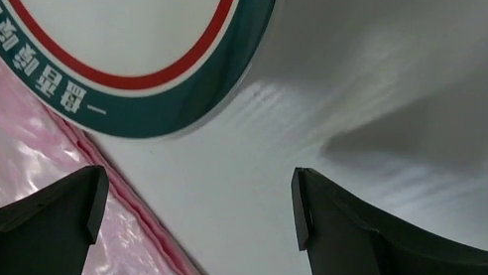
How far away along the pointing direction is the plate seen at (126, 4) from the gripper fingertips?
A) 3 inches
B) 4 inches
A

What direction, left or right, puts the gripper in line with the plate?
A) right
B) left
B

